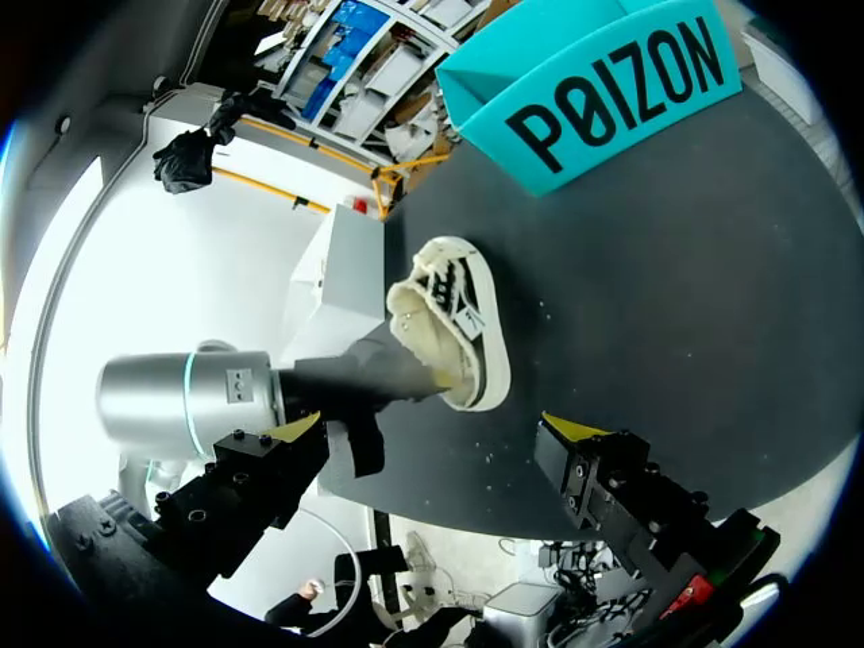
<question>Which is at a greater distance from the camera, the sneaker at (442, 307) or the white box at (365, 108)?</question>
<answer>the white box</answer>
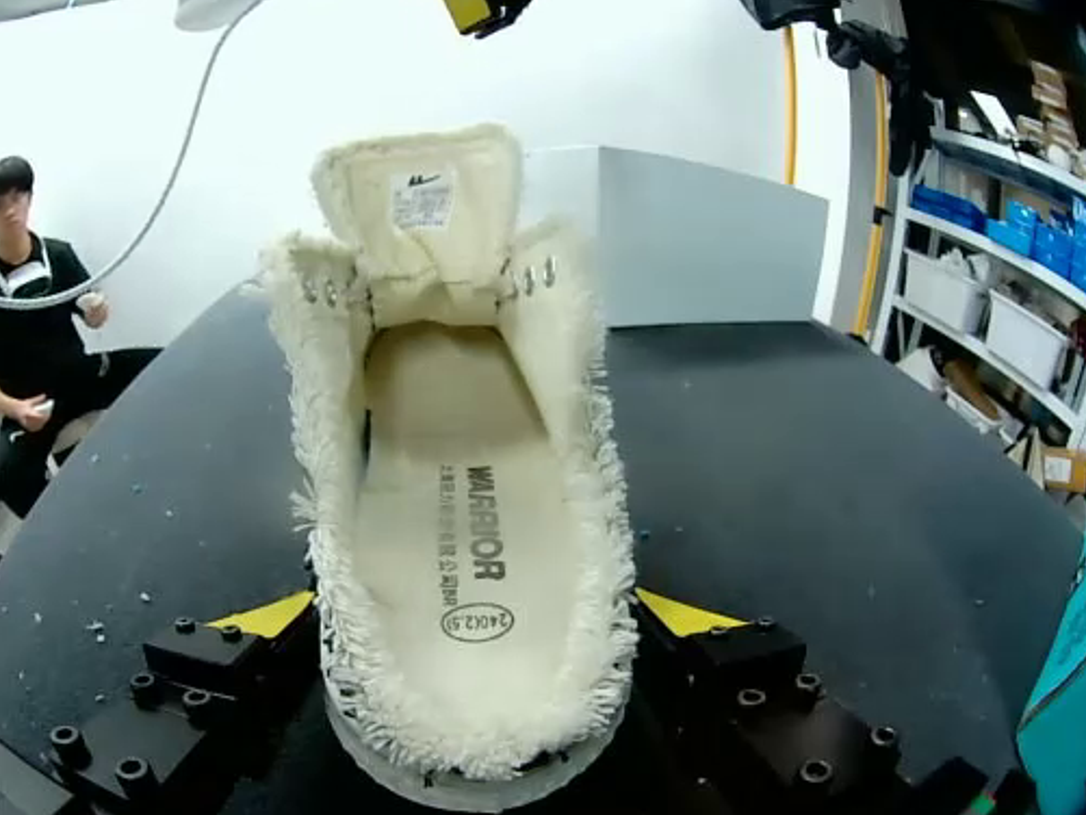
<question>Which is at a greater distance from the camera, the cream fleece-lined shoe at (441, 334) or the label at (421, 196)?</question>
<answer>the cream fleece-lined shoe</answer>
